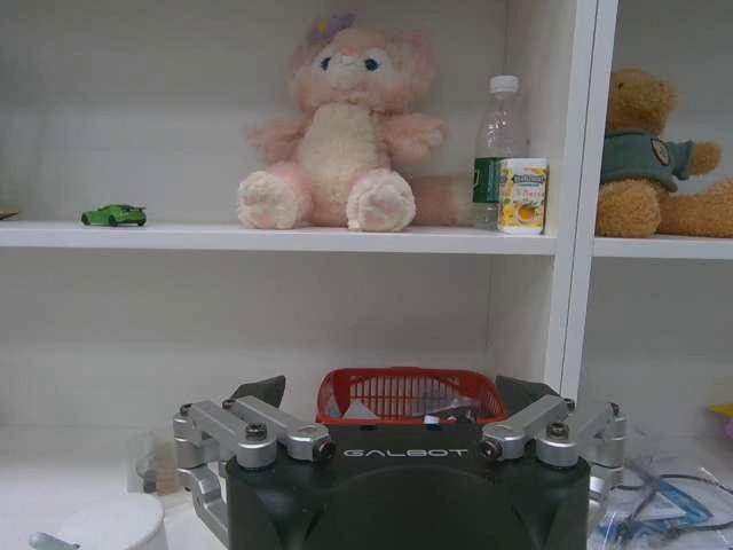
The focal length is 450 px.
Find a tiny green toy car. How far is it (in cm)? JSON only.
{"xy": [112, 213], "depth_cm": 50.6}
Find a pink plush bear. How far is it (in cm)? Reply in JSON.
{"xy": [341, 127], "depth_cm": 54.7}
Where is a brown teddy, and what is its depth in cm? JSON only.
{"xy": [661, 146], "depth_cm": 56.3}
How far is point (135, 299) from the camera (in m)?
0.717
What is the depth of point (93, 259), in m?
0.706
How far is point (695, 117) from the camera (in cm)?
66.4
